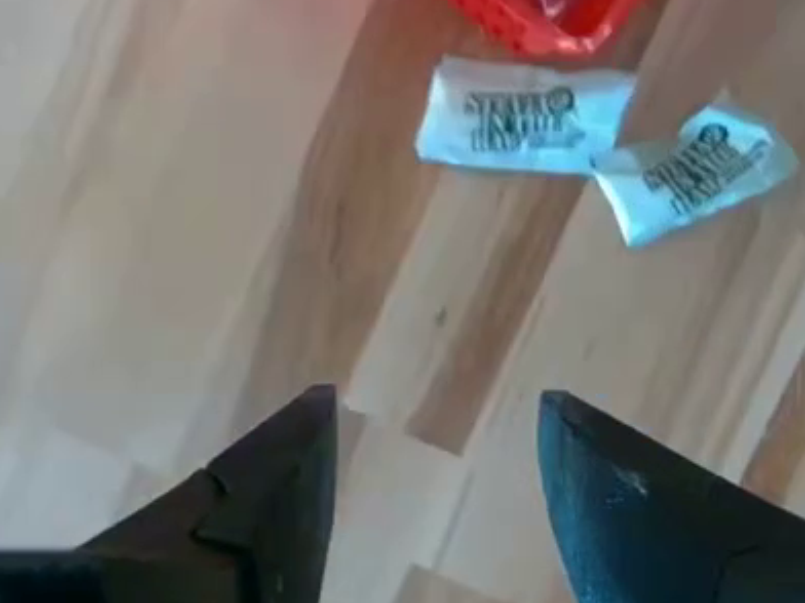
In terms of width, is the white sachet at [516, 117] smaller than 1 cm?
No.
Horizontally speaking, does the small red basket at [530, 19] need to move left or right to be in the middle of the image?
left
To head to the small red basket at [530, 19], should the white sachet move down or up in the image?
up
